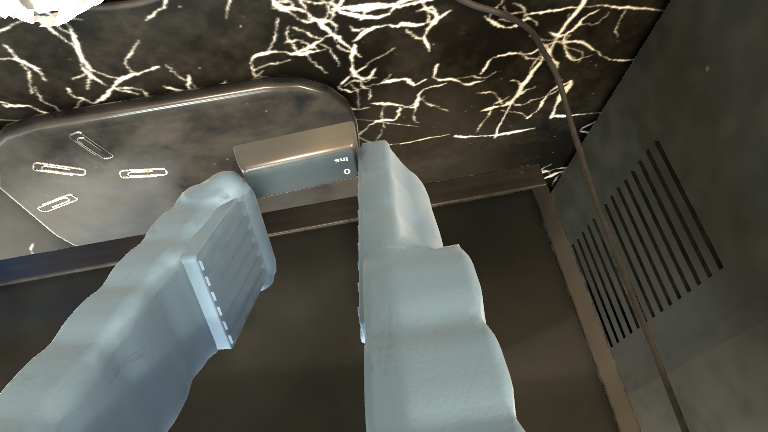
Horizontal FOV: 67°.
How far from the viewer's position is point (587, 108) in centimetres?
42.5

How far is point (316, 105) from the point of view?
0.350m

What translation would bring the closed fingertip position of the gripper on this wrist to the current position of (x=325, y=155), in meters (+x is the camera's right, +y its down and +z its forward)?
(-0.011, -0.011, -0.021)

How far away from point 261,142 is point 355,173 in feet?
0.100

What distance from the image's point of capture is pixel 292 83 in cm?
33.5

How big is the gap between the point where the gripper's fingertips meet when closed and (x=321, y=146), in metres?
0.028

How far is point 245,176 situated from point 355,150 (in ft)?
0.111

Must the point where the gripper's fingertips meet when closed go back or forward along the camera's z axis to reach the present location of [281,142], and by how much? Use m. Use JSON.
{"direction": "back", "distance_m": 0.021}

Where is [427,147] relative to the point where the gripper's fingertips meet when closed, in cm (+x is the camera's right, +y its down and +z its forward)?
(3.8, -4.3, 23.7)

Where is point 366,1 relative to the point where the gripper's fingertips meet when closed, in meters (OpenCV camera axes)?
(-0.003, -0.105, 0.110)

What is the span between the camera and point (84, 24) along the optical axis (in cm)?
28.4

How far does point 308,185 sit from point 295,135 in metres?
0.018

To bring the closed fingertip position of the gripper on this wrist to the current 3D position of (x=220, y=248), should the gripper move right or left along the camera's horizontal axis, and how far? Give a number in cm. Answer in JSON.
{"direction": "left", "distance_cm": 3.8}

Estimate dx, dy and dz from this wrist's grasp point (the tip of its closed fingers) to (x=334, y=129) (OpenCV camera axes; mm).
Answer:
(-9, -18, -20)

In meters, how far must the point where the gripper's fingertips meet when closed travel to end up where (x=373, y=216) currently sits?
0.055

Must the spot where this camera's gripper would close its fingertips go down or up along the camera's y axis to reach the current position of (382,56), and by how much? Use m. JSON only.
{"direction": "up", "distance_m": 0.086}

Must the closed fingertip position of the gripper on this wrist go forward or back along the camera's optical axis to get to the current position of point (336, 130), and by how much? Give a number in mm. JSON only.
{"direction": "back", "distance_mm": 20}

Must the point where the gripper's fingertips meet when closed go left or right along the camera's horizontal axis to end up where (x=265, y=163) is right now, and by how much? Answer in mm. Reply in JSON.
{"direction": "left", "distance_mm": 29}

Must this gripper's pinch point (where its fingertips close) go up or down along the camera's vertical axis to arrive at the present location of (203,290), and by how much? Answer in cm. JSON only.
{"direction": "down", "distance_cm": 2.7}

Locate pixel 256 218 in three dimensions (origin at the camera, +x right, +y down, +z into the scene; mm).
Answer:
(-39, 1, 179)
